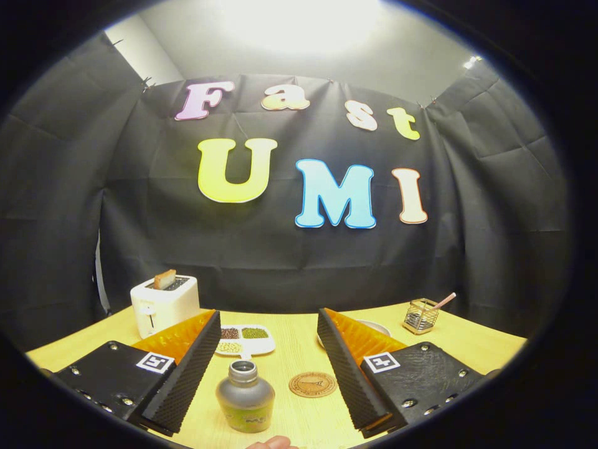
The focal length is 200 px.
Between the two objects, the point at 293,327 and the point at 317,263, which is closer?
the point at 293,327

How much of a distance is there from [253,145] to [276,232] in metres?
0.392

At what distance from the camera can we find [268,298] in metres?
0.663

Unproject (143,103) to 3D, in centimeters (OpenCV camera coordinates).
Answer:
(-77.5, -76.3, 64.2)

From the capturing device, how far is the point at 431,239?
0.836m

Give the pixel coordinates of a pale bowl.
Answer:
[375,325]

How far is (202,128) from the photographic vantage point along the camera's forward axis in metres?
0.694

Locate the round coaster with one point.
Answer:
(313, 383)

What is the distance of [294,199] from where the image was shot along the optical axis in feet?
2.355

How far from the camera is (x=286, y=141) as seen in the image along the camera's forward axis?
29.47 inches

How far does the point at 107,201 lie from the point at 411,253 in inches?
52.69

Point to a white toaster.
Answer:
(164,304)

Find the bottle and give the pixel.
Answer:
(245, 396)

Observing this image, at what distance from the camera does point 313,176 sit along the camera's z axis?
2.429ft

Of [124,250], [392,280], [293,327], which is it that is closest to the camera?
[293,327]

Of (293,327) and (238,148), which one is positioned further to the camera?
(238,148)

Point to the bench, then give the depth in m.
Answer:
(297, 349), 0.364 m

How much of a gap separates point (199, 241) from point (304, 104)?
82.6 centimetres

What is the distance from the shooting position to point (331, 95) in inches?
33.24

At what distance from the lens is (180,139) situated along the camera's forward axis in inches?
26.26

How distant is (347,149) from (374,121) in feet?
1.025

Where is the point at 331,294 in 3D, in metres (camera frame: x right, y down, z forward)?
(0.127, 0.292, 0.705)

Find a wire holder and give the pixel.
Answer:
[420, 315]
